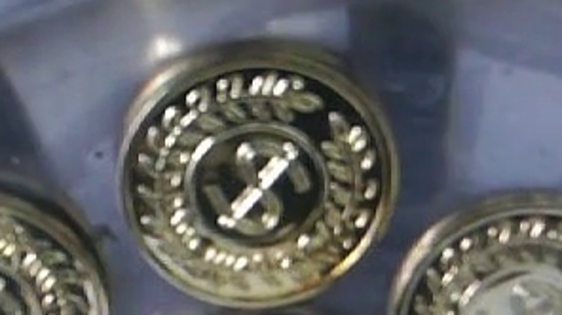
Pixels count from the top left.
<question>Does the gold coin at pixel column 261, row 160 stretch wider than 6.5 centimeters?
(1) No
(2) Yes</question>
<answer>1</answer>
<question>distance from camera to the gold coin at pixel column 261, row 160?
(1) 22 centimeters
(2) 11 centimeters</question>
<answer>2</answer>
